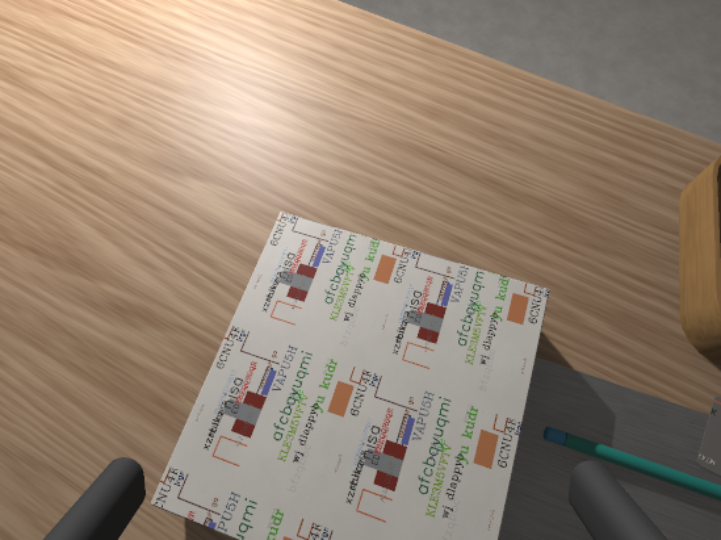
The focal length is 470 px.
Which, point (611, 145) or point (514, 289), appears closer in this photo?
point (514, 289)

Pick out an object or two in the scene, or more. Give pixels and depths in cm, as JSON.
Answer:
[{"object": "pen", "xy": [641, 465], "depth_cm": 32.6}, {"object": "box", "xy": [363, 413], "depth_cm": 30.2}]

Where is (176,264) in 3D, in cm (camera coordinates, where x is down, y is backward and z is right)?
(-0.4, -40.7, -15.9)

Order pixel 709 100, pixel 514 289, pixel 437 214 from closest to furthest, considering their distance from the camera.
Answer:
pixel 514 289, pixel 437 214, pixel 709 100

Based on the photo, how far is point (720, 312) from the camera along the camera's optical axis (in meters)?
0.334

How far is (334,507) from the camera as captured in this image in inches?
11.09

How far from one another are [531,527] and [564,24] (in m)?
1.823

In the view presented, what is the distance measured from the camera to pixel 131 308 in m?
0.393

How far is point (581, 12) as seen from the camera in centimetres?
171.0

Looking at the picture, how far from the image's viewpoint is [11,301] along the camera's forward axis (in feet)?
1.306

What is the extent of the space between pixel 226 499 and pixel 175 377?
0.120 m

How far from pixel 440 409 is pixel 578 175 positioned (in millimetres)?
260

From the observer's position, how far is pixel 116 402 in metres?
0.364

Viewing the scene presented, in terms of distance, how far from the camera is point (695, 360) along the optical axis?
0.365m

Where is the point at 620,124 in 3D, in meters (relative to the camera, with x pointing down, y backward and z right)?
(-0.137, -0.449, 0.245)

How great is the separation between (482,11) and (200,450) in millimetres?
1853

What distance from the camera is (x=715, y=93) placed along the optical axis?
1558 millimetres
